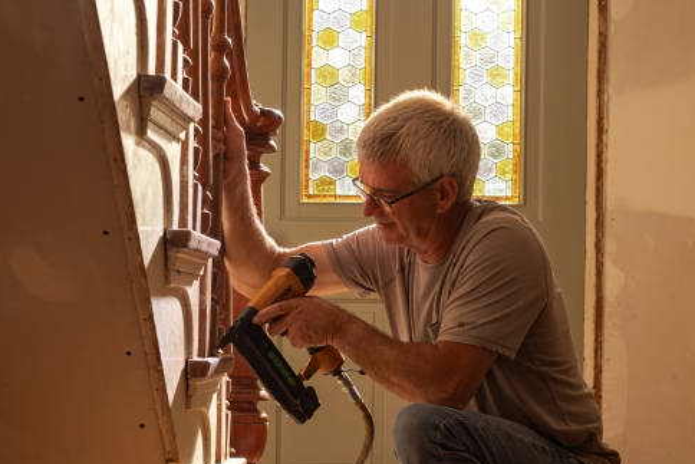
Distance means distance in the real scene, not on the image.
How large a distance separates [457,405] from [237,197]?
0.57 metres

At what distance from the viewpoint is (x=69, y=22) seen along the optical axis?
1308 mm

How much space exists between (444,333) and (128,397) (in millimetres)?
543

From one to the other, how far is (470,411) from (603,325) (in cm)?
148

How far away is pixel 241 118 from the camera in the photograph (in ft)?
7.05

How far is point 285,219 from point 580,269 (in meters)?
0.90

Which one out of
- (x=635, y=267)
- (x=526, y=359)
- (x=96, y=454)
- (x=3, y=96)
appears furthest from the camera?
(x=635, y=267)

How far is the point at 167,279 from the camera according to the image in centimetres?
159

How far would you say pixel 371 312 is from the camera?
3315mm

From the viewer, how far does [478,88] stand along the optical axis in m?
3.40

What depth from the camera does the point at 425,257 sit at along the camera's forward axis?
80.4 inches

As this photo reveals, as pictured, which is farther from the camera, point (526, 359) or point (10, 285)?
point (526, 359)

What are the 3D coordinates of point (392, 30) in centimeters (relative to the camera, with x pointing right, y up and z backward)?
(14, 60, -339)

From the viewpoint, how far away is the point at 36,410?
1629 mm

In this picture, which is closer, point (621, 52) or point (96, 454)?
point (96, 454)

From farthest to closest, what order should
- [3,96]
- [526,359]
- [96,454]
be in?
[526,359] → [96,454] → [3,96]

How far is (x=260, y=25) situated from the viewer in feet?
11.2

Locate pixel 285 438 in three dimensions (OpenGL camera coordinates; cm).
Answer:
(-19, -61, -330)

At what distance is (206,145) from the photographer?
192cm

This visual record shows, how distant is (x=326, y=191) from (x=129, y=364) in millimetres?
1875

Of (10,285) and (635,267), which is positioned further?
(635,267)

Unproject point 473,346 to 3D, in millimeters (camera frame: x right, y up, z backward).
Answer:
(207, -189, -1828)

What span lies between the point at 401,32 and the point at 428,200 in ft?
5.00
